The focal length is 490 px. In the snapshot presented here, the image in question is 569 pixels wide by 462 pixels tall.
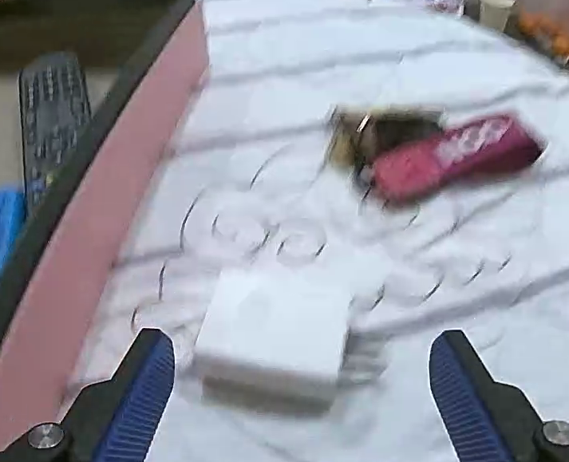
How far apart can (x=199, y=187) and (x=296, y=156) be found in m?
0.050

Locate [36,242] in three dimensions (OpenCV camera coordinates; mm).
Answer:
(-83, 4, 149)

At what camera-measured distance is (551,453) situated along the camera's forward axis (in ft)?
0.220

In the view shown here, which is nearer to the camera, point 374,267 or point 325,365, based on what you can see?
point 325,365

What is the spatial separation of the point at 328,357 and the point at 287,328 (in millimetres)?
17

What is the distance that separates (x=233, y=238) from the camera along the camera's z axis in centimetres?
21.2

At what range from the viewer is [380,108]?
0.870ft

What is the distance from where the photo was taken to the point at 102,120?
18.7 cm

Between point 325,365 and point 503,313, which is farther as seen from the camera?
point 503,313

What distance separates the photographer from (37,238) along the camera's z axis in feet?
0.493

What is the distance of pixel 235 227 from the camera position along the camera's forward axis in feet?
0.707

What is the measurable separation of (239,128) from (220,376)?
0.142 m

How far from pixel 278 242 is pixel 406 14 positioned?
234mm

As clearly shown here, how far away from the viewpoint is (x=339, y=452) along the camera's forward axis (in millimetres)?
148

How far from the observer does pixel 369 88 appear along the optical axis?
27.7 centimetres

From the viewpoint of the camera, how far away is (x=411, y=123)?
22.9 cm

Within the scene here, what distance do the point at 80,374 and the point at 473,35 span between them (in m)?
0.327

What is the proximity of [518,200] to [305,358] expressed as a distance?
133 millimetres

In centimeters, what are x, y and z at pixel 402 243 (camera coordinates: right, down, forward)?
(5.0, 0.6, 20.3)

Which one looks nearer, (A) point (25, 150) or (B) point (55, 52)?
(A) point (25, 150)

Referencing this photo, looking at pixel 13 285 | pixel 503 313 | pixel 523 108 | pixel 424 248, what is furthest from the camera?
pixel 523 108

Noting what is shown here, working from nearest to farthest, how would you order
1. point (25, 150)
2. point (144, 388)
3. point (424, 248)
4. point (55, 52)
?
point (144, 388)
point (424, 248)
point (25, 150)
point (55, 52)

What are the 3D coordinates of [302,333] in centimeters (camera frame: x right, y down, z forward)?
(0.6, 3.4, 16.0)
